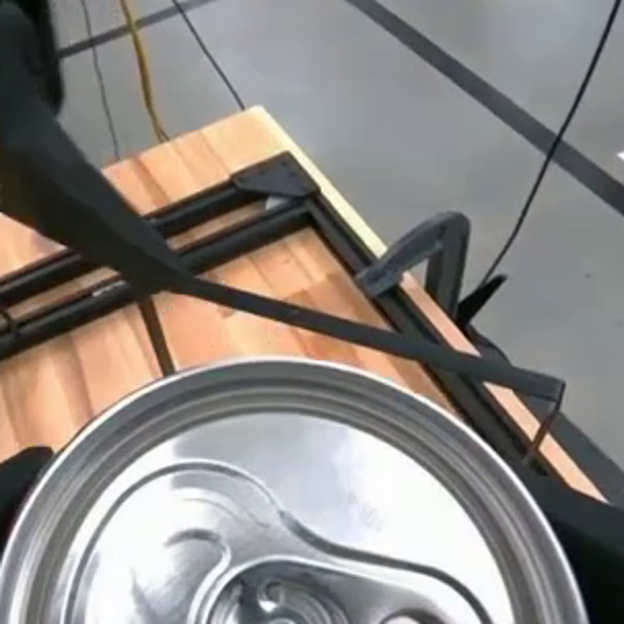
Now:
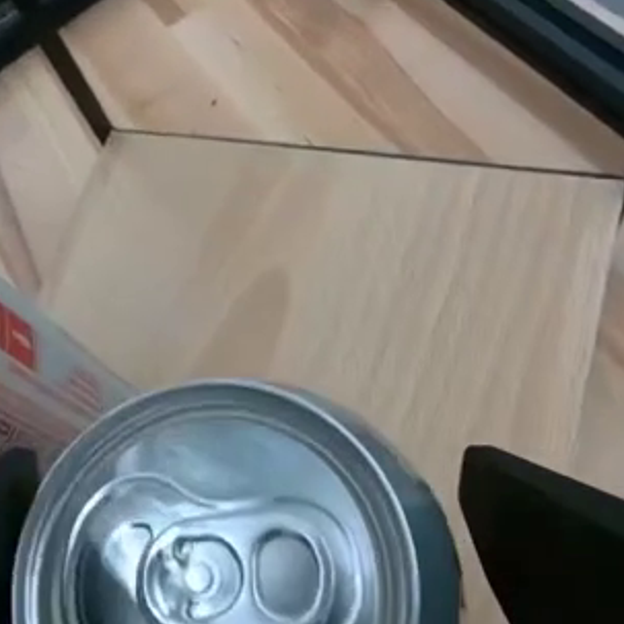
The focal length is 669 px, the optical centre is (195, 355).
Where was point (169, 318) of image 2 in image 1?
hidden
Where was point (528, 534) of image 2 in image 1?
on the gripper
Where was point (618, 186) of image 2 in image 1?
hidden
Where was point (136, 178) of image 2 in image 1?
hidden
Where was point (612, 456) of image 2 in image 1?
out of view
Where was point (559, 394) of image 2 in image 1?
out of view
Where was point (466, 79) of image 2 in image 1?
hidden
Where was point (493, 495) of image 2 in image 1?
on the gripper
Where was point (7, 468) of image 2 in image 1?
on the gripper
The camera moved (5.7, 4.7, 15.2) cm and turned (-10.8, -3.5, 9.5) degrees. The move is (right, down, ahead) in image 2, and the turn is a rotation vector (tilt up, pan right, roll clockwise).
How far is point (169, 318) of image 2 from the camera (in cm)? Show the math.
In image 1: hidden, so can't triangulate
Depth by eye ~ 24.6 cm
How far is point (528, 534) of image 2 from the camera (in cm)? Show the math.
In image 1: it moves with the camera, so can't triangulate
Depth by eye ~ 8.8 cm
